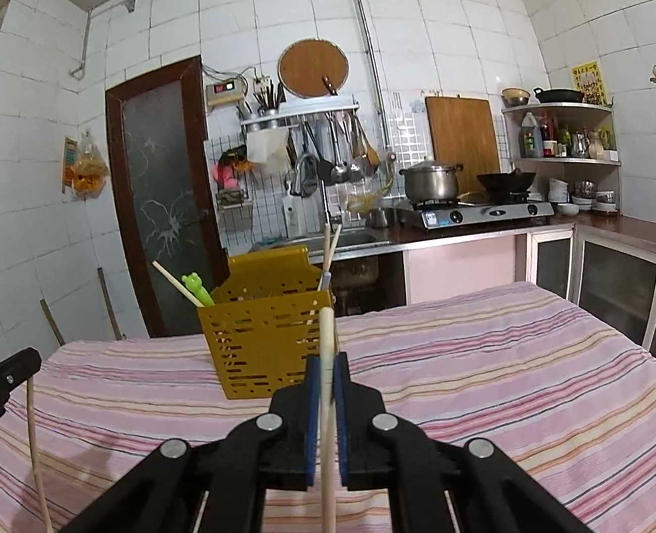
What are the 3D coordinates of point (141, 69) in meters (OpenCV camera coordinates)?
(-1.109, -1.201, 1.346)

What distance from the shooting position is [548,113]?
1356 mm

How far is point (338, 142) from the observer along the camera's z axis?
4.877 feet

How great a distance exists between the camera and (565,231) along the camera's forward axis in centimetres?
114.6

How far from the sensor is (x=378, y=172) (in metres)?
1.568

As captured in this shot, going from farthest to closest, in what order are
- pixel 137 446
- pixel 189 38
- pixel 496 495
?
pixel 189 38 → pixel 137 446 → pixel 496 495

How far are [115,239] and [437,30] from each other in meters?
2.345

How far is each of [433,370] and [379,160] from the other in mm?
1370

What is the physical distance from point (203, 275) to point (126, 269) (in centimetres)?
52.7

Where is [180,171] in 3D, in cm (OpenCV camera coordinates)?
(-81.2, -53.3, 154.1)

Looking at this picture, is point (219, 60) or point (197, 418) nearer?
point (197, 418)

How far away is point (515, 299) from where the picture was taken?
480mm

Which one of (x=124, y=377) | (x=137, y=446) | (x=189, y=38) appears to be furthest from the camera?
(x=189, y=38)

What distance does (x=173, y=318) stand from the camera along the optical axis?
1.752 metres

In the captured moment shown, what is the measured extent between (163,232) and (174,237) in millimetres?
83

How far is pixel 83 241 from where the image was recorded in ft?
4.804

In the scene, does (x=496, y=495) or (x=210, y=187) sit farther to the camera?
(x=210, y=187)

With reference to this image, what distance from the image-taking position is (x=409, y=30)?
1409mm

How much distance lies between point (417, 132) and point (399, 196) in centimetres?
38.9

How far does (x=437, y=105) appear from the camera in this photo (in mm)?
1516

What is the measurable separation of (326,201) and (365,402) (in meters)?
1.490

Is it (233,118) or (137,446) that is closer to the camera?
(137,446)

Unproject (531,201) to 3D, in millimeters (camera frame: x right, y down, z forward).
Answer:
(964, -320, 1233)
